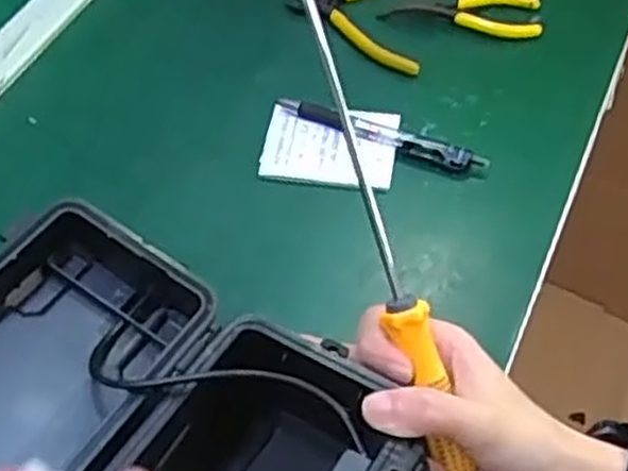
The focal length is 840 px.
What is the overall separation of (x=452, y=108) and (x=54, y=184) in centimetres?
27.2

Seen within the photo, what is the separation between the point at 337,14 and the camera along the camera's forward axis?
2.083ft

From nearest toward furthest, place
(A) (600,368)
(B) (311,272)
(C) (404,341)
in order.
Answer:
(C) (404,341) → (B) (311,272) → (A) (600,368)

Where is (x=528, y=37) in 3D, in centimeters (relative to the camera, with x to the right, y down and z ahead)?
(15.4, -14.2, 61.7)

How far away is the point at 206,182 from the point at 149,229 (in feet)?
0.170

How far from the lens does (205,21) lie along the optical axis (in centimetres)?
63.6

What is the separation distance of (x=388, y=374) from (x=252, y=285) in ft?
0.499

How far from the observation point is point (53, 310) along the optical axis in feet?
1.352

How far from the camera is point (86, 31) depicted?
62.9 centimetres

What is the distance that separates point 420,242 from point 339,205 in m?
0.057

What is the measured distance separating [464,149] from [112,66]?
26.1 centimetres

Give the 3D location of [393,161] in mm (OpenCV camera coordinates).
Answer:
(51, -48, 551)

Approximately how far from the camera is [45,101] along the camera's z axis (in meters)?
0.592

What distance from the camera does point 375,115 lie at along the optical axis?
57.0 centimetres

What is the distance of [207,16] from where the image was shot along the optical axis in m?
0.636

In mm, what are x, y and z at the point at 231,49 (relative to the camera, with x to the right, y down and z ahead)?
(-61, -137, 624)

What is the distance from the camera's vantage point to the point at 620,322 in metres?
1.206

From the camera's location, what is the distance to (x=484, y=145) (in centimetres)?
56.2

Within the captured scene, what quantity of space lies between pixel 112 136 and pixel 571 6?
0.369 meters

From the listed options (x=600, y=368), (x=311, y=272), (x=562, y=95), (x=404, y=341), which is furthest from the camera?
(x=600, y=368)

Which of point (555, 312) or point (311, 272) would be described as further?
point (555, 312)

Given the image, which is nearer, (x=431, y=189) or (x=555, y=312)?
(x=431, y=189)

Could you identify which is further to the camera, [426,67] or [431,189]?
[426,67]
